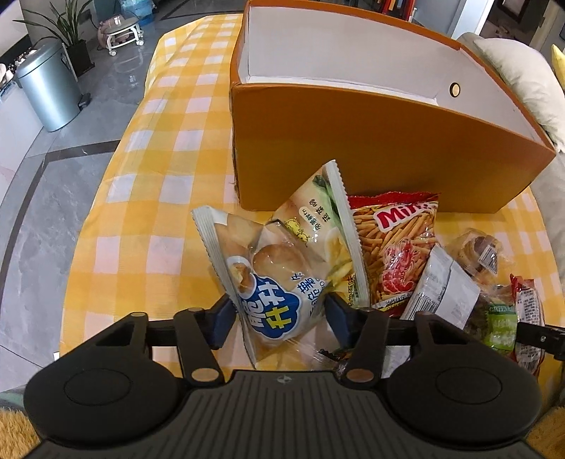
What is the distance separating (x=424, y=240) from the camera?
16.0 cm

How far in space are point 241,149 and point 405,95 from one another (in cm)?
30.6

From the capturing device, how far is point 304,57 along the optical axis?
0.275 meters

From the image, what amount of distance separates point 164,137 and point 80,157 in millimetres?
821

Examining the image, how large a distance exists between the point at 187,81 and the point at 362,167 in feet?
0.896

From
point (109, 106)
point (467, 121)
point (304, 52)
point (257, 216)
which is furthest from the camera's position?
point (109, 106)

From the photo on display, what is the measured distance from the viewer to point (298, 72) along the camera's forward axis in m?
0.296

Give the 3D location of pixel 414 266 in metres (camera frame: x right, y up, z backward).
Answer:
(0.087, -0.020, -0.161)

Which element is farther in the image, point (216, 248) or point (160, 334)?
point (216, 248)

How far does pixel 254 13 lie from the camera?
21.5 cm

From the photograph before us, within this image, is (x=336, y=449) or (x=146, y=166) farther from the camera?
(x=146, y=166)

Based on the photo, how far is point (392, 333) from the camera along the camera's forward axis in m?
0.090

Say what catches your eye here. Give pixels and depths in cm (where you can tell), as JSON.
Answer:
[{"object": "blue-and-white chip bag", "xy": [268, 282], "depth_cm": 11.8}, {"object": "yellow checked tablecloth", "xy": [159, 184], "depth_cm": 21.4}, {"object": "metal bin", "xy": [49, 88]}, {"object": "open orange box", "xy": [353, 148], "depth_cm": 15.1}, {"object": "green-yellow chip bag", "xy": [317, 226], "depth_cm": 13.3}, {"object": "red stick-snack bag", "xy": [399, 247], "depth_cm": 16.6}]

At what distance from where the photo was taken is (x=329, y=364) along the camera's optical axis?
14.9cm

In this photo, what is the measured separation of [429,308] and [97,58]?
2.085 meters

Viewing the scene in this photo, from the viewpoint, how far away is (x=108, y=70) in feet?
3.373

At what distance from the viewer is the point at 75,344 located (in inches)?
5.78

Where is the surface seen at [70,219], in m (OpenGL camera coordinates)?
(-0.667, 0.052, -0.622)
